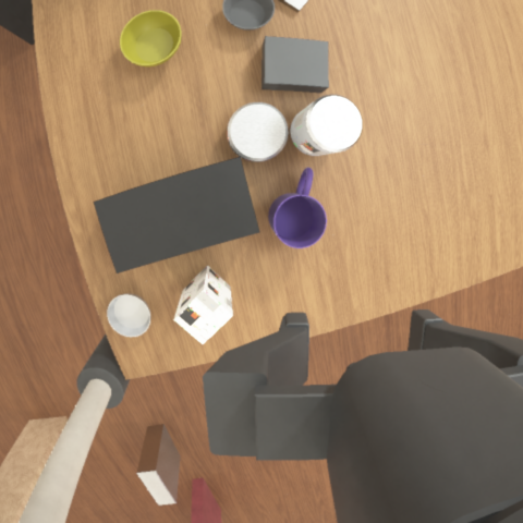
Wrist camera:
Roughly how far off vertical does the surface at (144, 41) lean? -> 89°.
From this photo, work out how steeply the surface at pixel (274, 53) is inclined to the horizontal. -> 0°.
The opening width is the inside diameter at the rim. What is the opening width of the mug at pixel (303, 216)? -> 7 cm.
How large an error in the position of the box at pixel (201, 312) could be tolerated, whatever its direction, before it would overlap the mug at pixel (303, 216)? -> 11 cm.
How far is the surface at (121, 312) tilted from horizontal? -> 1°.
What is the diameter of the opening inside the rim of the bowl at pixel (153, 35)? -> 9 cm.
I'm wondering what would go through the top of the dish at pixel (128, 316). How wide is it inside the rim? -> 7 cm.
